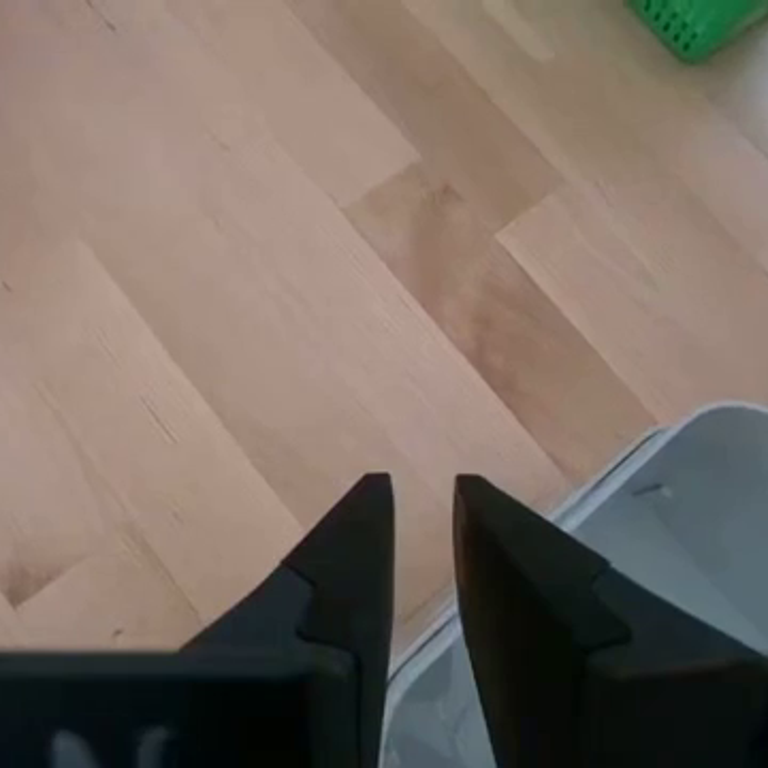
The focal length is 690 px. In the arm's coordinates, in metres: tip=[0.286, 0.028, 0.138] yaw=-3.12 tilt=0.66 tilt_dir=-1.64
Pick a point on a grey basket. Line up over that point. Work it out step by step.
Grey basket: at (752, 555)
Where the gripper would land: (374, 557)
Error right in the image ≈ 0.125 m
Error up in the image ≈ -0.001 m
Image right, in the arm's axes = (cos(yaw), sin(yaw)) = (cos(-3.12), sin(-3.12)) = (-1.000, -0.022)
Image up, in the arm's axes = (-sin(yaw), cos(yaw)) = (0.022, -1.000)
Move = error right · image right + error up · image up = 0.125 · (-1.000, -0.022) + (-0.001) · (0.022, -1.000) = (-0.125, -0.002) m
Goal = tip + move = (0.286, 0.028) + (-0.125, -0.002) = (0.161, 0.026) m
Distance to move = √((-0.125)² + (-0.002)²) = 0.125 m
Lined up before moving (within 0.02 m)? 0.125 ≥ 0.02, so no
